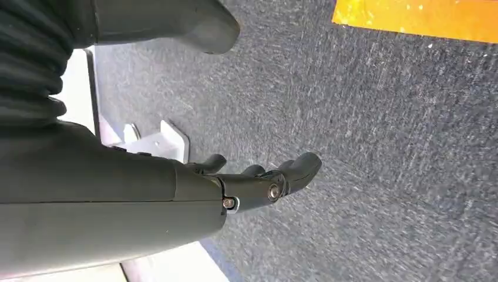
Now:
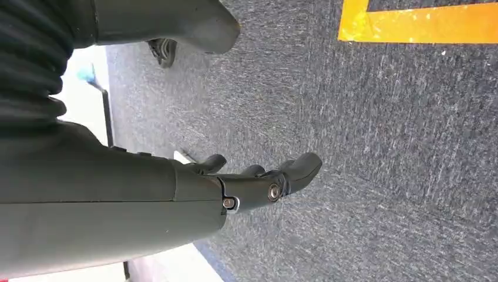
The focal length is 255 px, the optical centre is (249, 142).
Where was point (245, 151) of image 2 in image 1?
[231, 126]
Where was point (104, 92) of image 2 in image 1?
[89, 53]
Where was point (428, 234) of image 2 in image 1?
[395, 215]
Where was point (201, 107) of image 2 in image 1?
[190, 78]
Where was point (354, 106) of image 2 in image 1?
[341, 90]
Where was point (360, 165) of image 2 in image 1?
[341, 148]
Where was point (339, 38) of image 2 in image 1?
[333, 20]
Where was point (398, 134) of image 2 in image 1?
[379, 121]
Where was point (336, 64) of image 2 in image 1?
[327, 47]
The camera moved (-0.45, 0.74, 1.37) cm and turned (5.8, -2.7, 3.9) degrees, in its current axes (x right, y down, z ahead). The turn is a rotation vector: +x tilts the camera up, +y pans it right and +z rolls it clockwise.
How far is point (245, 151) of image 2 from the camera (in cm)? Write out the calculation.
In image 1: (231, 126)
Lens distortion: small
Corrected for the turn = (231, 126) rotated by (-5.8, 2.7, -3.9) degrees = (243, 153)
Disparity in x = 243 - 245 = -2 px, too small to triangulate
Depth by eye ≈ 102.3 cm
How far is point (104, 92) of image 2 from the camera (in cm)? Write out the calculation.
In image 1: (89, 53)
Lens distortion: small
Corrected for the turn = (89, 53) rotated by (-5.8, 2.7, -3.9) degrees = (105, 93)
Disparity in x = 105 - 104 = 1 px, too small to triangulate
Depth by eye ≈ 282.2 cm
